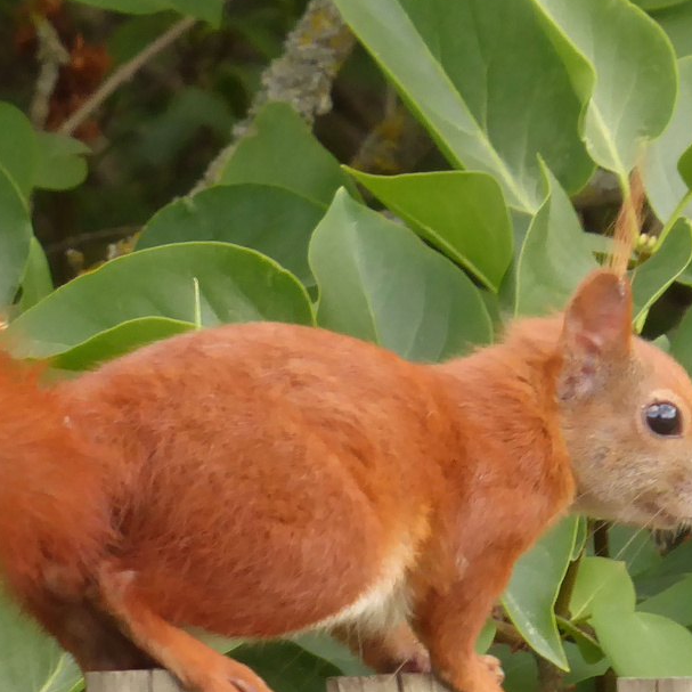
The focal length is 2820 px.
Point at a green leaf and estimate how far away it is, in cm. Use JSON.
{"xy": [161, 294], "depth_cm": 97.0}
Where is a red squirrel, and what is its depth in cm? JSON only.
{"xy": [84, 473], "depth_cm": 75.6}
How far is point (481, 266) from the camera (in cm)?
100.9
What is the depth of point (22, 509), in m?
0.74
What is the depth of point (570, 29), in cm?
99.9
